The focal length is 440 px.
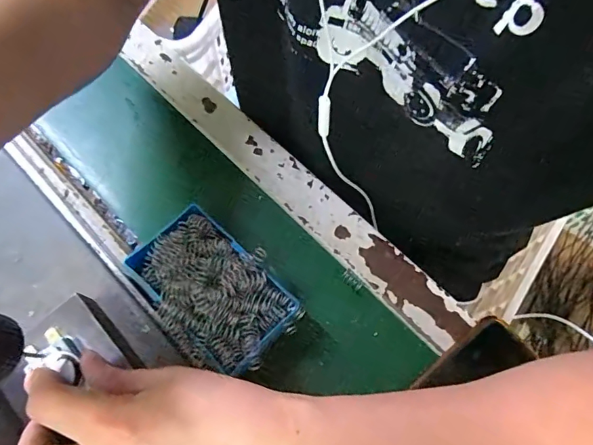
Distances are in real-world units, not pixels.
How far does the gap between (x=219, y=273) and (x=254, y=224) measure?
0.071 m

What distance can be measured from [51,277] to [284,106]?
22.6 cm

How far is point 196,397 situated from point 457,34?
0.217 meters

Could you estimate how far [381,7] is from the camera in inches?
9.66

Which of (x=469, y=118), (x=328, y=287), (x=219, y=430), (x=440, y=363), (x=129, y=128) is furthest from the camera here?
(x=129, y=128)

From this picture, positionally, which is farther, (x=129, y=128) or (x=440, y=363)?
(x=129, y=128)

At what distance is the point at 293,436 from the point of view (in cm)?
20.7

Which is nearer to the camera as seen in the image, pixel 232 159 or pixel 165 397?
pixel 165 397

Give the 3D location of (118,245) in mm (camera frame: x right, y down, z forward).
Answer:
(-141, 18, 346)

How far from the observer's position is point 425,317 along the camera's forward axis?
0.332 meters

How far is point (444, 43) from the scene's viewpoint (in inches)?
8.92

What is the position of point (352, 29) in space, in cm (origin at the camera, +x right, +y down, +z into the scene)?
(3.5, -11.9, 27.5)

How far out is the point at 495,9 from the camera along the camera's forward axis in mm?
201

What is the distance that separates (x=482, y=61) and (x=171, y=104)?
0.902 ft

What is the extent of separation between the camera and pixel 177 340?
0.960 feet

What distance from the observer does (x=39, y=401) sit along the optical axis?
20.7cm

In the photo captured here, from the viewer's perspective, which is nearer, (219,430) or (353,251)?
(219,430)

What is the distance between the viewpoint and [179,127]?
0.395 metres

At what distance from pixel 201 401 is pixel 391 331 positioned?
170 millimetres

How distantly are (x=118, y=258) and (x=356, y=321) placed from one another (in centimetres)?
19.0

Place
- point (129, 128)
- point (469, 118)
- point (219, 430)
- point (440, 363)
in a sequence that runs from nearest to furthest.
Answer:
point (219, 430), point (469, 118), point (440, 363), point (129, 128)

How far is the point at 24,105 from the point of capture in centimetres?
23.5

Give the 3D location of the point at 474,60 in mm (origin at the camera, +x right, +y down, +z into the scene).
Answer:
(88, -80, 221)
